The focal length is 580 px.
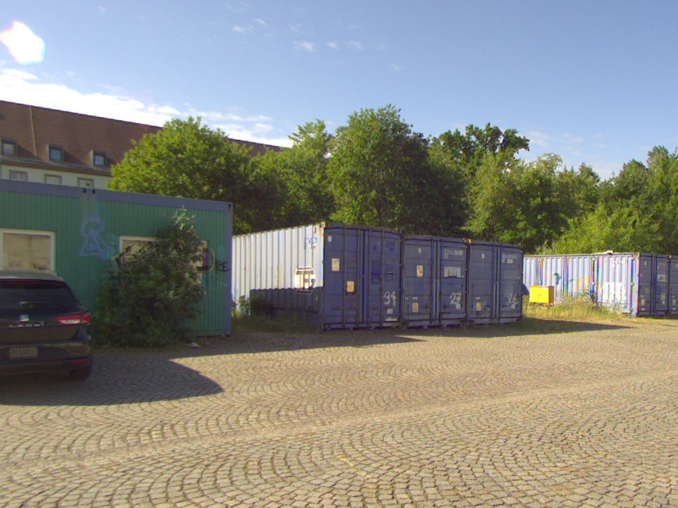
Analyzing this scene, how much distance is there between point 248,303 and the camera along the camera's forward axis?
57.6 feet

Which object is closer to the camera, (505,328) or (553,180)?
(505,328)

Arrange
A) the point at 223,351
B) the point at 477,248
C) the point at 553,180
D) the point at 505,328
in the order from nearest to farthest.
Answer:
the point at 223,351 → the point at 505,328 → the point at 477,248 → the point at 553,180

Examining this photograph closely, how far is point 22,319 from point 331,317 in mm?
8507

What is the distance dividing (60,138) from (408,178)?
44348mm

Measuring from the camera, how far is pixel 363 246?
15487mm

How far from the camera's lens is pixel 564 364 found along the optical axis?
976 cm

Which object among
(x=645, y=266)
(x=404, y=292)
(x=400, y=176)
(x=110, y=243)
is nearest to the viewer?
(x=110, y=243)

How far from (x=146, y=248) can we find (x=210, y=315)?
7.13ft

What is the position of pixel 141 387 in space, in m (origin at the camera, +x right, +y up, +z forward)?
(-2.42, -1.60, 7.45)

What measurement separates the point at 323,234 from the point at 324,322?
2.15m

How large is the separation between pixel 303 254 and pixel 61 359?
860 cm

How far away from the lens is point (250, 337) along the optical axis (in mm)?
12169

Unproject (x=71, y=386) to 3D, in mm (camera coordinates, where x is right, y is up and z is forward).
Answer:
(-3228, -1559, 7414)

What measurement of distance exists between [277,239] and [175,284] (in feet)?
18.6

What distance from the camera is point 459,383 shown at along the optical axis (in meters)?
7.93

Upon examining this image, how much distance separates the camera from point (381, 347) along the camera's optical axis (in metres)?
11.1

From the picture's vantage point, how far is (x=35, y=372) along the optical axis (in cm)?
816

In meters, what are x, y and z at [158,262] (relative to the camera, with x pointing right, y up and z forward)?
(-3.54, -0.18, 12.06)

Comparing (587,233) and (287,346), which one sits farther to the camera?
(587,233)

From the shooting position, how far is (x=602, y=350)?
11619 millimetres

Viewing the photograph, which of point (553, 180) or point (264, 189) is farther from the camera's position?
point (553, 180)

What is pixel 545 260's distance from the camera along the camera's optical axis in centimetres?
2642
